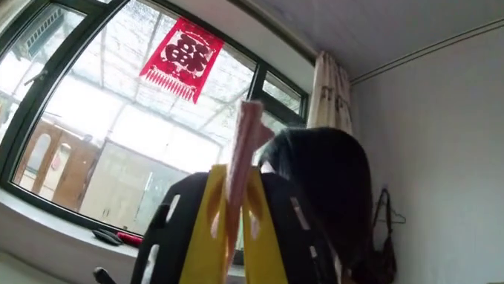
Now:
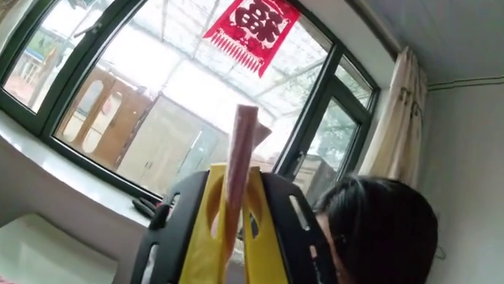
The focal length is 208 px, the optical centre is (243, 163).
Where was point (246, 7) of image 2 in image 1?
[175, 43]
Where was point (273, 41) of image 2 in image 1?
[202, 70]
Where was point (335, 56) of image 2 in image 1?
[260, 74]
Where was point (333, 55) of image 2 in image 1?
[258, 73]
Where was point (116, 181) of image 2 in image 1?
[77, 219]
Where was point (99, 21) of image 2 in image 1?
[44, 69]
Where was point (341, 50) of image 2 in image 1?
[264, 68]
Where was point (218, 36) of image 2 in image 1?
[152, 73]
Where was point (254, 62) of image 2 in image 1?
[188, 90]
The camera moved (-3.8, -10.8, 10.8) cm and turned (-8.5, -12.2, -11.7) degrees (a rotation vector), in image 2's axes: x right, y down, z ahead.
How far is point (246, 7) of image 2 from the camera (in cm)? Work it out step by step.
Same point in image 1: (175, 43)
Lens distortion: too large to triangulate
Estimated depth ~ 116.9 cm
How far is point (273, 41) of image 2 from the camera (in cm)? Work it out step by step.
Same point in image 1: (202, 70)
Lens distortion: too large to triangulate
Estimated depth ~ 126.0 cm
